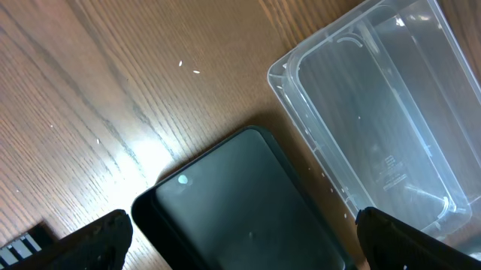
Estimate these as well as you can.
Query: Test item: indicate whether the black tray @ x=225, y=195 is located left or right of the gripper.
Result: Left.
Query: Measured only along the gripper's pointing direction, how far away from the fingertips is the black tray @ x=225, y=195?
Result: Roughly 7.3 in.
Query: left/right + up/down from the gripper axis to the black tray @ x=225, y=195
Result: Left 0.9 in; down 5.6 in.
